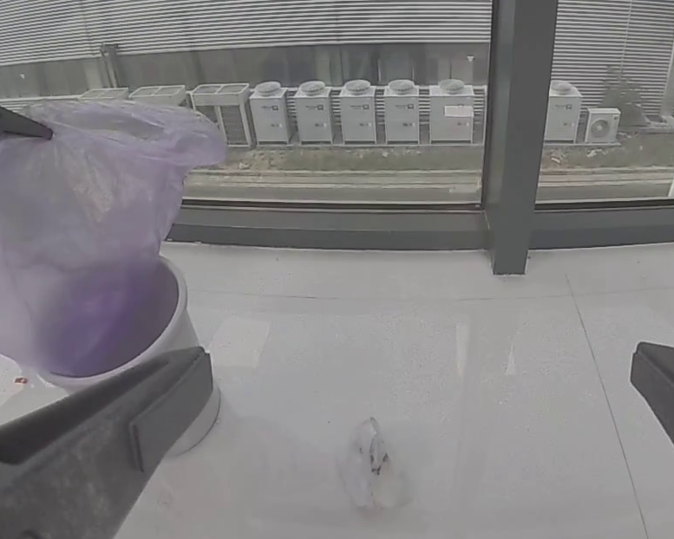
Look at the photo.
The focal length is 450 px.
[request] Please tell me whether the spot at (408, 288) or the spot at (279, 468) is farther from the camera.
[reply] the spot at (408, 288)
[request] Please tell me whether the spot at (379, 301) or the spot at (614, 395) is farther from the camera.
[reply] the spot at (379, 301)
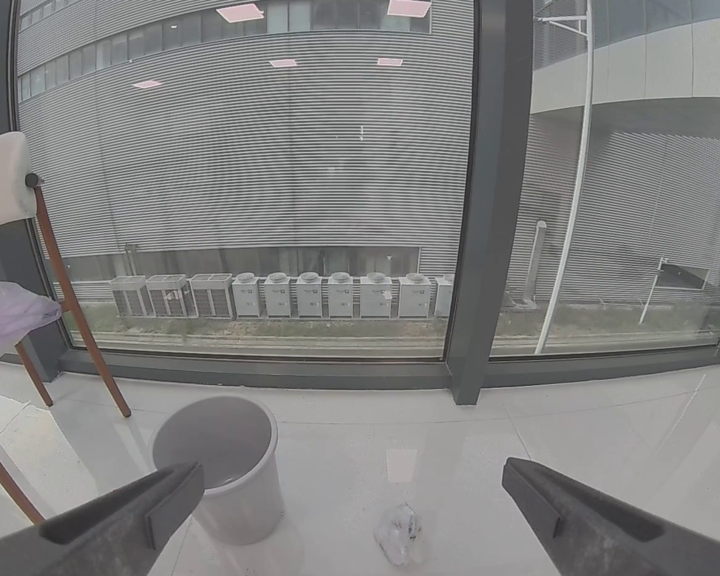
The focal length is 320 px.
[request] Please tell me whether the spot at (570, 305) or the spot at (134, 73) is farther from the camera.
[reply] the spot at (570, 305)
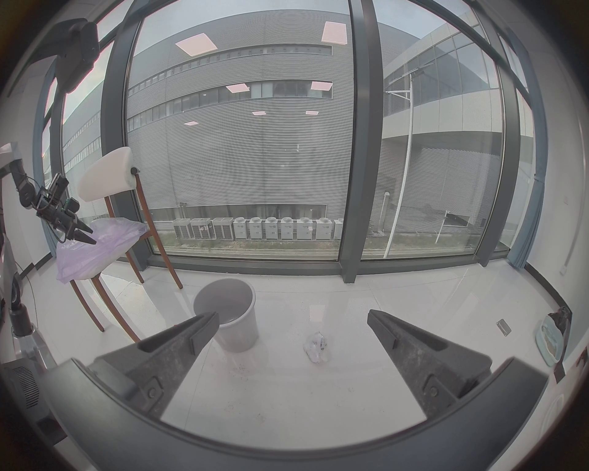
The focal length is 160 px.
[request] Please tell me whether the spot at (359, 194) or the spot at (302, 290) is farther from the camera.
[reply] the spot at (302, 290)
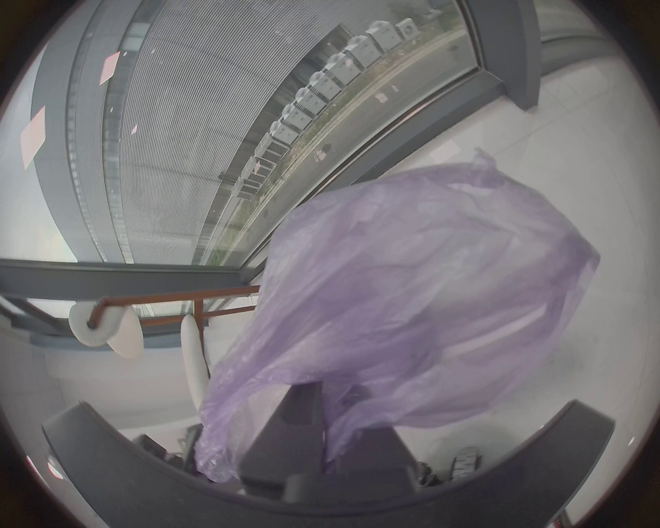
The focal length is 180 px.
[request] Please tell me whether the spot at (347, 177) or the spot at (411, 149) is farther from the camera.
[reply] the spot at (347, 177)
